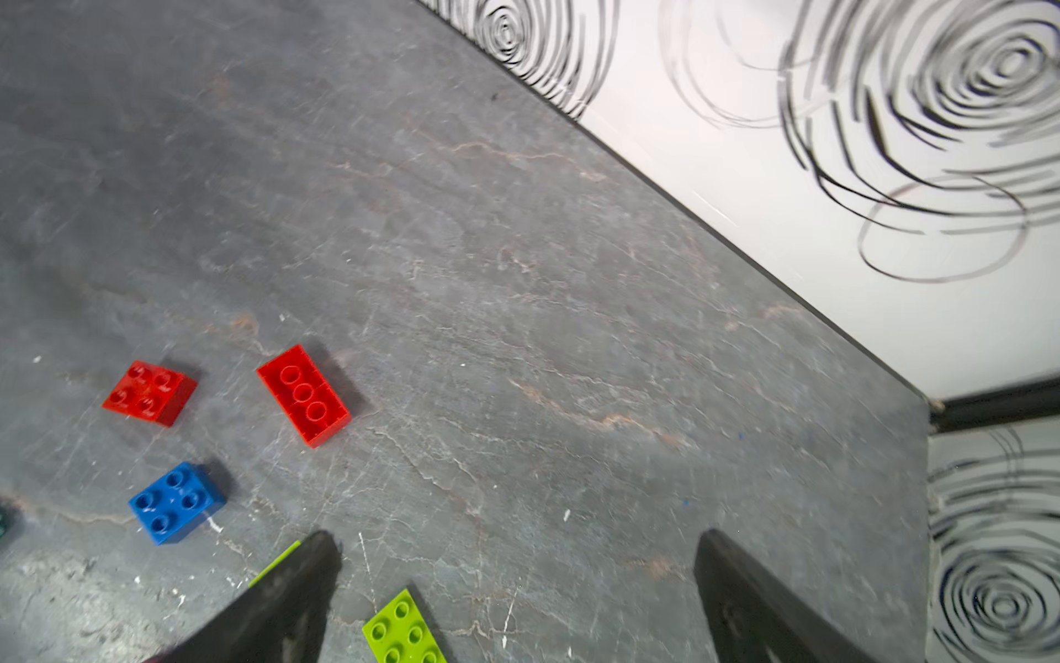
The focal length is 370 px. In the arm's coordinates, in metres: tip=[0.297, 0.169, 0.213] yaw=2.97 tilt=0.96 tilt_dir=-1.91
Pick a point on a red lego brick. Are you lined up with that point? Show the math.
Red lego brick: at (311, 404)
Going straight down, the gripper lands at: (455, 536)
Offset right in the picture ≈ -0.110 m
Offset up in the picture ≈ 0.076 m
Picture right, in the arm's axes = (cos(yaw), sin(yaw)) = (cos(2.97), sin(2.97)) = (-0.985, 0.171)
Picture up, in the arm's axes = (-sin(yaw), cos(yaw)) = (-0.171, -0.985)
Move = offset right × picture right + offset up × picture up = -0.110 × (-0.985, 0.171) + 0.076 × (-0.171, -0.985) = (0.095, -0.094) m
New position = tip + move = (0.297, 0.169) + (0.095, -0.094) = (0.392, 0.075) m
Distance to move = √(0.095² + (-0.094)²) = 0.134 m
Lined up (within 0.02 m)? 0.134 ≥ 0.02, so no
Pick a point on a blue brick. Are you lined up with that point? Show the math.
Blue brick: at (174, 505)
Going straight down, the gripper lands at: (455, 536)
Offset right in the picture ≈ -0.172 m
Offset up in the picture ≈ 0.014 m
Picture right, in the arm's axes = (cos(yaw), sin(yaw)) = (cos(2.97), sin(2.97)) = (-0.985, 0.171)
Picture up, in the arm's axes = (-sin(yaw), cos(yaw)) = (-0.171, -0.985)
Move = offset right × picture right + offset up × picture up = -0.172 × (-0.985, 0.171) + 0.014 × (-0.171, -0.985) = (0.167, -0.043) m
New position = tip + move = (0.297, 0.169) + (0.167, -0.043) = (0.464, 0.126) m
Distance to move = √(0.167² + (-0.043)²) = 0.172 m
Lined up (within 0.02 m)? 0.172 ≥ 0.02, so no
